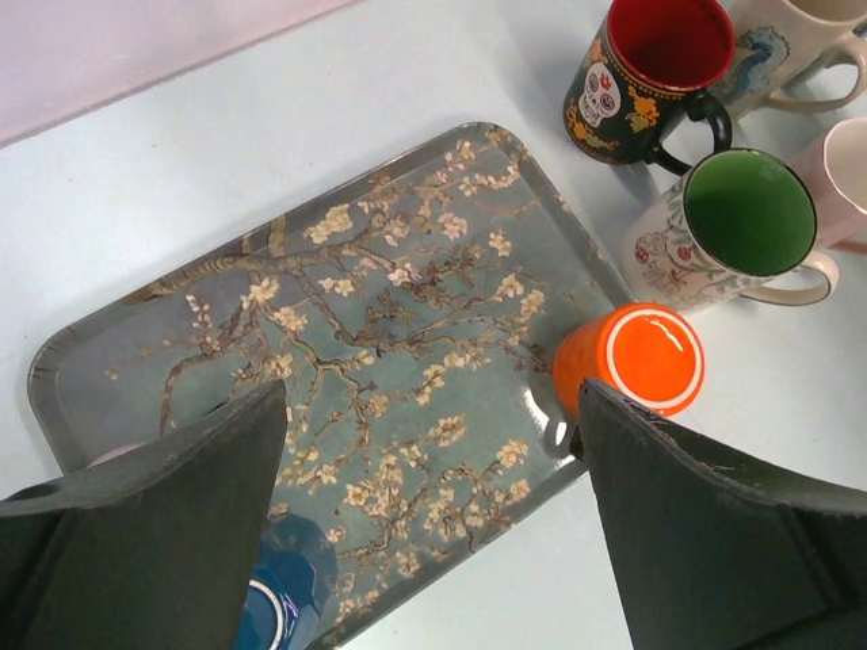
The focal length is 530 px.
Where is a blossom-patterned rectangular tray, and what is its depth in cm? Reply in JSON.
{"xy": [411, 301], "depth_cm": 44.4}
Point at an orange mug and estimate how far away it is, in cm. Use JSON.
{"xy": [640, 348], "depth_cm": 37.0}
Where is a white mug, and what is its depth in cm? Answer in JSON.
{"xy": [780, 34], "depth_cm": 40.9}
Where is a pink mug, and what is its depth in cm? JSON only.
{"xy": [832, 165], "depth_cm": 40.5}
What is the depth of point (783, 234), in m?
0.397
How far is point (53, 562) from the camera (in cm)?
6.0
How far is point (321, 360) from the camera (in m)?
0.425
